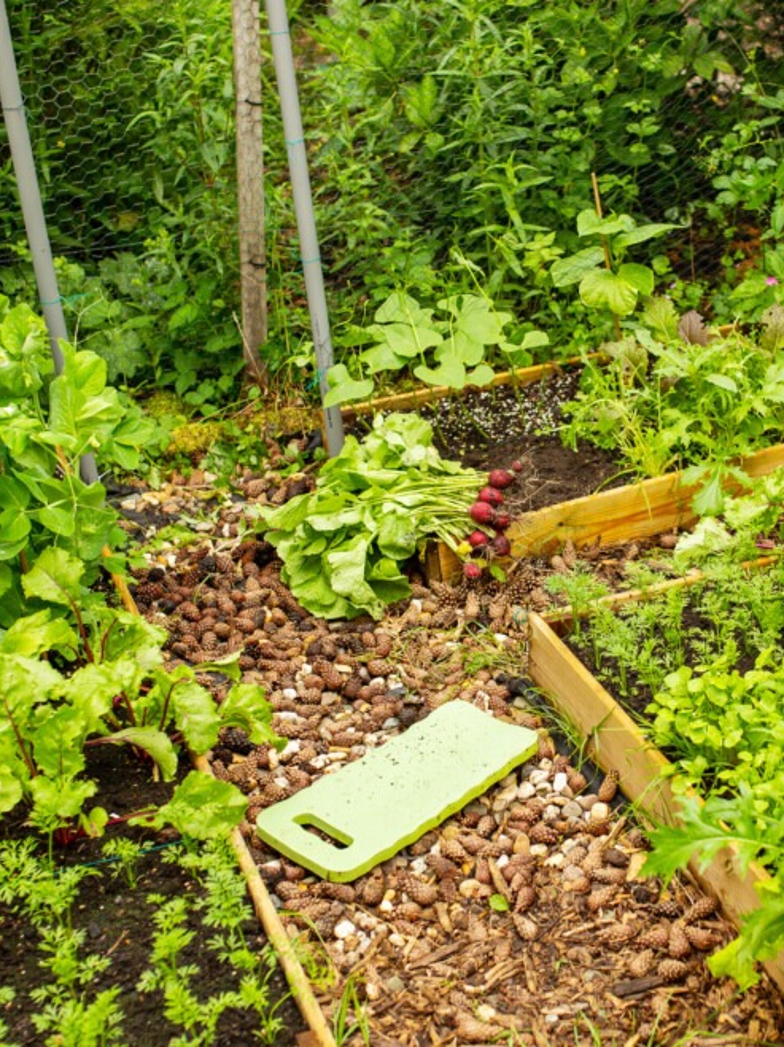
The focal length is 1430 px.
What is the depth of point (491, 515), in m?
3.992
